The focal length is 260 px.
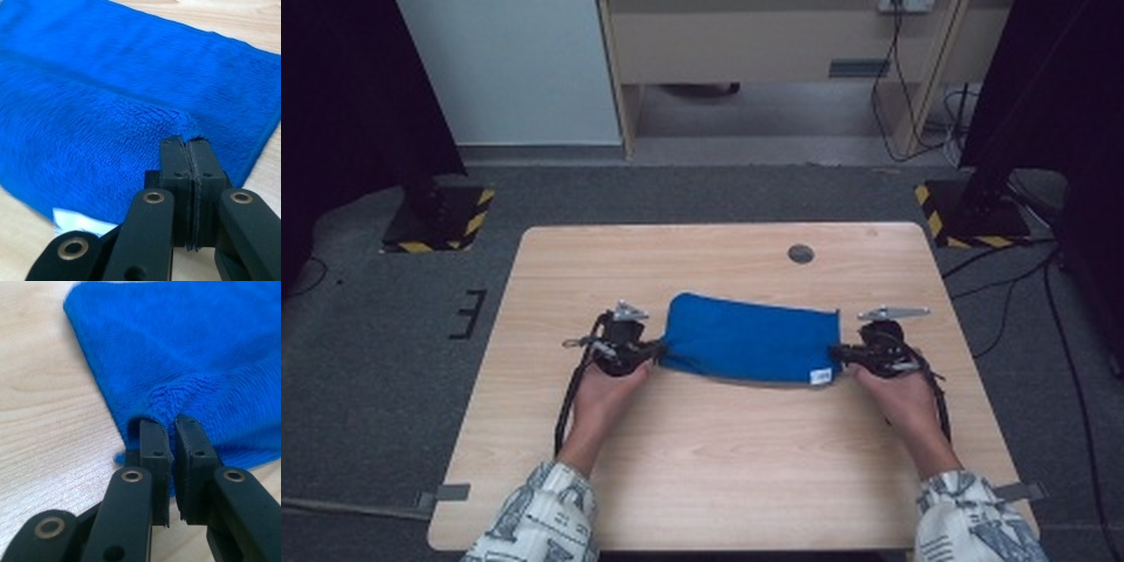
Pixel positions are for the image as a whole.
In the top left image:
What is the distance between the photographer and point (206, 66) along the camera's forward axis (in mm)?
159

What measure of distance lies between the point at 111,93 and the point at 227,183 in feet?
0.33

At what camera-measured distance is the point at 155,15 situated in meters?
0.20

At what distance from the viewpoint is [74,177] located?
0.446 feet

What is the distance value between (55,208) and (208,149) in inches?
3.43

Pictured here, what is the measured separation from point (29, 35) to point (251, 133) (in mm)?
210

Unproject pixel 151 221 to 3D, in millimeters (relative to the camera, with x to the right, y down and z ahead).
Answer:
(3, 19, 61)

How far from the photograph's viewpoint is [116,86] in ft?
0.56

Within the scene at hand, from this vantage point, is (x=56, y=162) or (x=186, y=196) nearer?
(x=186, y=196)

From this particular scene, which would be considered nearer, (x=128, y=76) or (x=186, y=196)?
(x=186, y=196)

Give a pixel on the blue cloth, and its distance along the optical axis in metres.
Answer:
(87,105), 0.157 metres

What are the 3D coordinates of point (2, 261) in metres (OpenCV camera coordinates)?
(-0.073, 0.064, 0.140)

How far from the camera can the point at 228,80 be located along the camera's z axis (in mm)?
149

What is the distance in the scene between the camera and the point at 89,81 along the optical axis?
7.22 inches

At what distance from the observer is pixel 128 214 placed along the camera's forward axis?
0.209 feet

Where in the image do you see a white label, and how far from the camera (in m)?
(74, 222), 0.120 m

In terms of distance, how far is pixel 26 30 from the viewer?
9.47 inches

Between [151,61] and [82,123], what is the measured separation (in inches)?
2.51

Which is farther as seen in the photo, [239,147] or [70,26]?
[70,26]
